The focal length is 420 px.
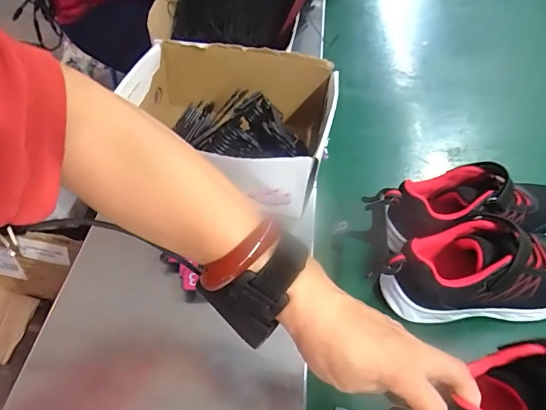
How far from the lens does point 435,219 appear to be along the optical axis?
45.5 cm

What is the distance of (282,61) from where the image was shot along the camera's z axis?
0.561m

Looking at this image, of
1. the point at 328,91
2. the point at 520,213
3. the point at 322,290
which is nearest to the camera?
the point at 322,290

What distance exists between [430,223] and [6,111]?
39.3 cm

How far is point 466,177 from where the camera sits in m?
0.489

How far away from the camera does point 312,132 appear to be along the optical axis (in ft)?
1.976

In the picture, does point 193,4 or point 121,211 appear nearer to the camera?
point 121,211

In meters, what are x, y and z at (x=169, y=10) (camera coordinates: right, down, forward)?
(-0.160, -0.295, 0.682)

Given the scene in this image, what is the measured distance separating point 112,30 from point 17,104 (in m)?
0.944

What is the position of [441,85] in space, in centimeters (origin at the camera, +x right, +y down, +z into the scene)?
(30.4, -21.2, 81.5)

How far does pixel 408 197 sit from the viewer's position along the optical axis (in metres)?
0.454

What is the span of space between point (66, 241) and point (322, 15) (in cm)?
59.6

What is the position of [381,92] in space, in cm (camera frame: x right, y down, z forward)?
(18.0, -18.3, 74.6)

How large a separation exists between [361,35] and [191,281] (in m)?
0.687

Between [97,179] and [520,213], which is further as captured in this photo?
[520,213]

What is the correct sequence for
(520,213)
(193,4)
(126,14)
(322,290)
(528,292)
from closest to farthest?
(322,290) → (528,292) → (520,213) → (193,4) → (126,14)

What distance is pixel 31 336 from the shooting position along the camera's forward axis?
103.3 centimetres

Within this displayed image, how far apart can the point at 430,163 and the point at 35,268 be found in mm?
746

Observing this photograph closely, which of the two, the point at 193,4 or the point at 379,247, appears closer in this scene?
the point at 379,247

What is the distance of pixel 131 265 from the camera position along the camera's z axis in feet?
1.445

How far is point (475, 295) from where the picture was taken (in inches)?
15.88

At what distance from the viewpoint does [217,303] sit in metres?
0.318

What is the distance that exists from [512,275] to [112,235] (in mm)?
391
